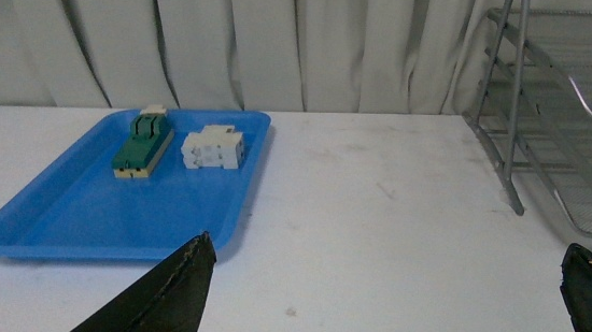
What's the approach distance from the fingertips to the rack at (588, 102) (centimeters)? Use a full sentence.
The along-axis distance from the fingertips to the rack works out to 29.4 cm.

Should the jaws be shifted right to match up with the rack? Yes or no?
yes

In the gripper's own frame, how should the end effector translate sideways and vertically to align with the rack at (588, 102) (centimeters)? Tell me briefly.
Go 22.3 cm to the right and 9.4 cm down.

